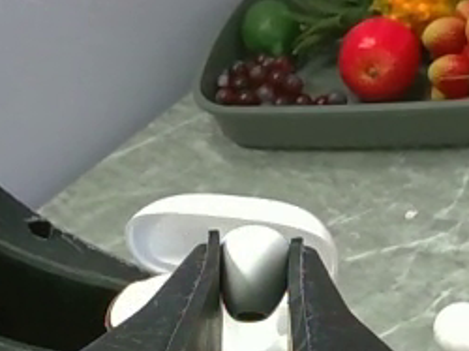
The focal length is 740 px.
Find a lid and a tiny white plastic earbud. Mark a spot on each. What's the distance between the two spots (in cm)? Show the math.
Lid: pixel (169, 228), depth ≈ 18.1 cm
Tiny white plastic earbud: pixel (254, 250), depth ≈ 13.9 cm
Gap in the image plane ≈ 2.2 cm
Depth gap = 18.1 - 13.9 = 4.2 cm
Straight-line distance = √(gap in the image plane² + depth gap²) = √(2.2² + 4.2²) = 4.7 cm
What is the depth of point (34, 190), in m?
0.78
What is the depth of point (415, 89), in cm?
70.6
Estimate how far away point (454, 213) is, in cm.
60.6
